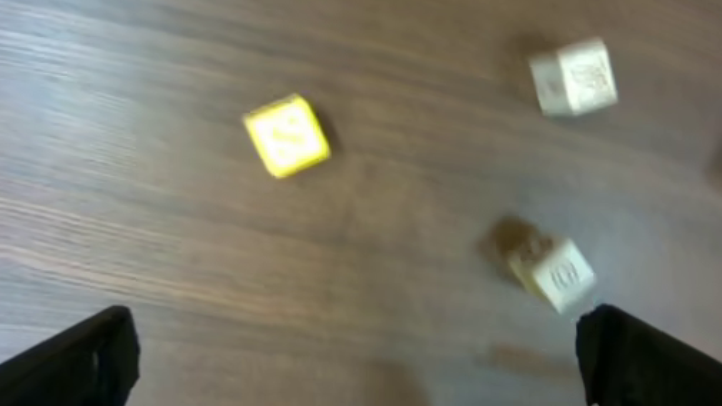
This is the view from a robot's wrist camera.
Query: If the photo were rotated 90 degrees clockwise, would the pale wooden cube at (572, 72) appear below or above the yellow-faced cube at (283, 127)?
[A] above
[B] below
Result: [B]
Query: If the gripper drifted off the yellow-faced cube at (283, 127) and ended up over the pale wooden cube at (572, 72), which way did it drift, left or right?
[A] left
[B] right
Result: [B]
